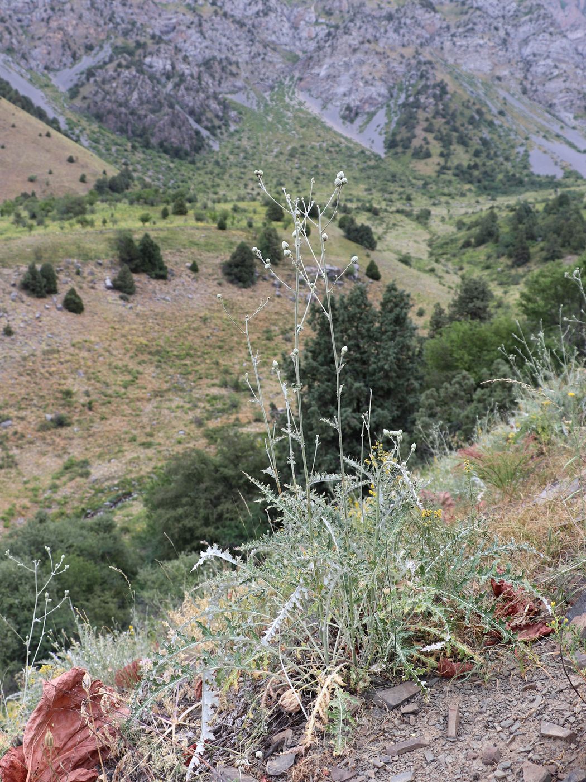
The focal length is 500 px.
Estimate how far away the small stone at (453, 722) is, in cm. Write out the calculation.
Endpoints: (454, 704), (452, 739)
Physical span ≈ 9.5 cm
Span in the image = √((454 − 452)² + (739 − 704)²) = 35 px
Depth = focal length × physical span / span in the image = 500 × 9.5 / 35 = 135.7 cm
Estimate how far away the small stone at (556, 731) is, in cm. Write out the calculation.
Endpoints: (540, 727), (575, 737)
Physical span ≈ 8.9 cm
Span in the image = √((575 − 540)² + (737 − 727)²) = 36 px
Depth = focal length × physical span / span in the image = 500 × 8.9 / 36 = 123.6 cm
